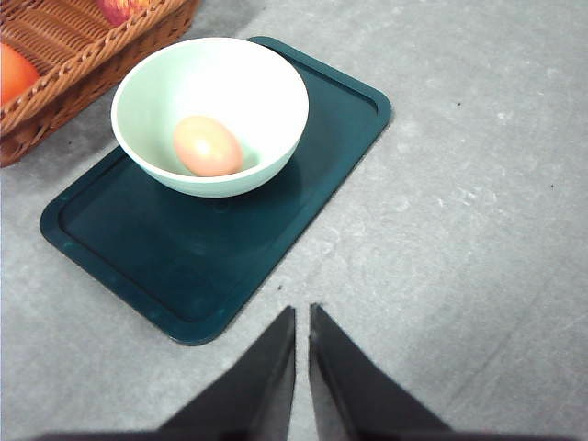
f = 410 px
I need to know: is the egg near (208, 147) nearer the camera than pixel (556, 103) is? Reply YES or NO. YES
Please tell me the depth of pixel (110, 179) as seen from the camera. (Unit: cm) It's about 32.6 centimeters away.
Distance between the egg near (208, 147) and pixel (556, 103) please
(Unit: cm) 32.2 centimeters or so.
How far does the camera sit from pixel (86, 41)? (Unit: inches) Estimated at 15.5 inches.
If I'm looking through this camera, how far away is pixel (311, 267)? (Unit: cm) Maybe 29.9 centimeters.
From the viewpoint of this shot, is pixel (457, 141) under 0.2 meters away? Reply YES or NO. NO
